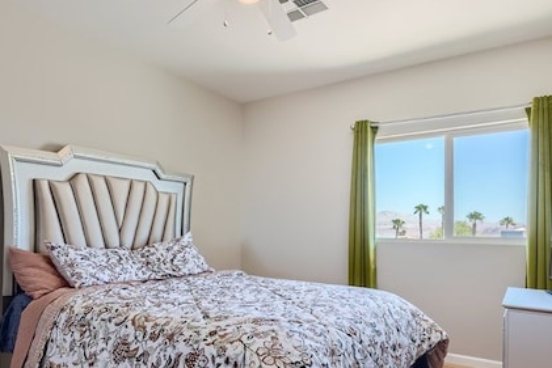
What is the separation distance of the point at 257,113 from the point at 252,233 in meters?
1.39

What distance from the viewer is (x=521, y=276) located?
298cm

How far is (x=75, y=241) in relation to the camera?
8.51 feet

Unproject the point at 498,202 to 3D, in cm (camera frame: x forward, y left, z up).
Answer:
(319, -182, -16)

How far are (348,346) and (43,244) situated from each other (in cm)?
206

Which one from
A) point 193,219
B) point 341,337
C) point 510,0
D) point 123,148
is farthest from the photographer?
point 193,219

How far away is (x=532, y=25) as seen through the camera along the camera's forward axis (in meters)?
2.92

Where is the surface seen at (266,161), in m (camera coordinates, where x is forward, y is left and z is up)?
(4.38, 0.11, 0.24)

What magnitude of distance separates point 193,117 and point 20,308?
2368 millimetres

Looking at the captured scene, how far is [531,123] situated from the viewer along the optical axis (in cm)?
302

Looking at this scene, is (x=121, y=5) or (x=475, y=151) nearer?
(x=121, y=5)

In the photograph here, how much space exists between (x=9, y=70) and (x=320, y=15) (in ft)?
6.90

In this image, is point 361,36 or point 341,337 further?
point 361,36

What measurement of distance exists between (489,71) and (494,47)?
7.1 inches

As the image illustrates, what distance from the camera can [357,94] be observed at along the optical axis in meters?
3.86

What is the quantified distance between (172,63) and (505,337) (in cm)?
326

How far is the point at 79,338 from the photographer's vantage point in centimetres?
175

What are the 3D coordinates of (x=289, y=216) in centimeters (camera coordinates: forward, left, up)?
(413, -14, -37)

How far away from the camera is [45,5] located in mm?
2649

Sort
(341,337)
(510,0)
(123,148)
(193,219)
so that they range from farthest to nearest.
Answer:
(193,219), (123,148), (510,0), (341,337)

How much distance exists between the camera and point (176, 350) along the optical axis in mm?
1425

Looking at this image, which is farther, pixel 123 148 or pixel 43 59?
pixel 123 148

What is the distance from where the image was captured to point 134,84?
3.39 meters
